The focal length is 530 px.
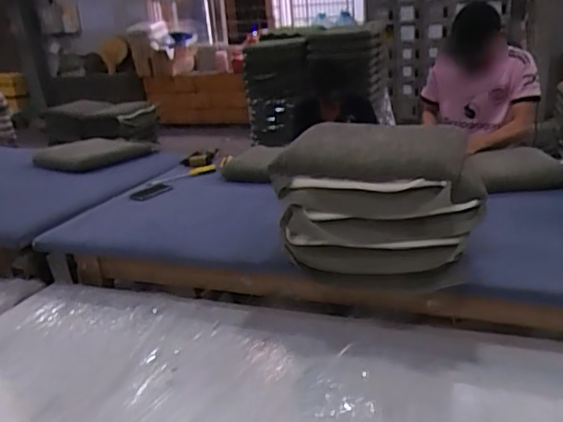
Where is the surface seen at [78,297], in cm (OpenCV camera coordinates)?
(-59.2, 25.4, 160.2)

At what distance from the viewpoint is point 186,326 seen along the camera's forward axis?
4.777 feet

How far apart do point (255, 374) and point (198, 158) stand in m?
1.403

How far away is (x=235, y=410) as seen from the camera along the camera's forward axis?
111.7cm

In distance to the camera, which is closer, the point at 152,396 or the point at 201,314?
the point at 152,396

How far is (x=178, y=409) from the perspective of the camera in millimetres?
1158

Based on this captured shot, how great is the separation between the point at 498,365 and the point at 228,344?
647 millimetres

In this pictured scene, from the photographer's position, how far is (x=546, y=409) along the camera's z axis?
999 mm

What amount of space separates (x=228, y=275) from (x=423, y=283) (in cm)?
58.7

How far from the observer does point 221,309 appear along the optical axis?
1.493 m

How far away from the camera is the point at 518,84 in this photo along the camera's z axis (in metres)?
2.122

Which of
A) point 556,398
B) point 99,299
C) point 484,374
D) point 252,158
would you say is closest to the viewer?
point 556,398

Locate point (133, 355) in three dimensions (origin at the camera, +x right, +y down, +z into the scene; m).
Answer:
(-0.354, 0.346, 1.306)

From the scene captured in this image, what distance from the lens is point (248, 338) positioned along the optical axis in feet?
4.446

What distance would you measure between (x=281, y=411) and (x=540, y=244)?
780 mm

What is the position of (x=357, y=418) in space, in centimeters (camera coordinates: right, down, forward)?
(14.9, 40.5, 102.8)

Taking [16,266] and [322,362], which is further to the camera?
[16,266]

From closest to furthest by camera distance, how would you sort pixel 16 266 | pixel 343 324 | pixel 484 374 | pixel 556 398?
pixel 556 398 < pixel 484 374 < pixel 343 324 < pixel 16 266

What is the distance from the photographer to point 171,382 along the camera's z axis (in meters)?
1.223

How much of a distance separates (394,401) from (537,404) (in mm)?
278

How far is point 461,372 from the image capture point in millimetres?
1145

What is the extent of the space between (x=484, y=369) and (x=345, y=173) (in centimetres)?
53.6

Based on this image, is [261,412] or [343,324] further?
[343,324]
